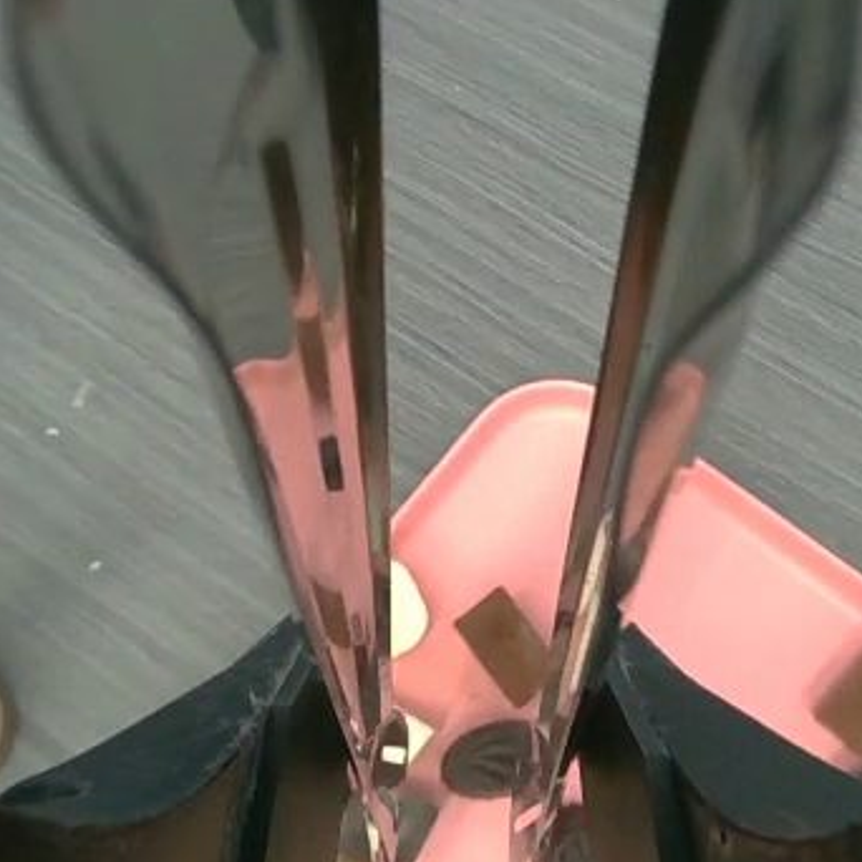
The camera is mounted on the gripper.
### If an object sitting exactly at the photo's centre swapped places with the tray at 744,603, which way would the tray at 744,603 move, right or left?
left

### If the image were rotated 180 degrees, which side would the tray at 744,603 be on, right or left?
left

